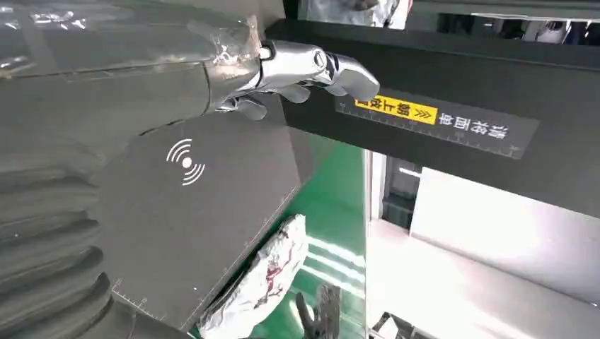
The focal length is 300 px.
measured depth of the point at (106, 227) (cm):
28
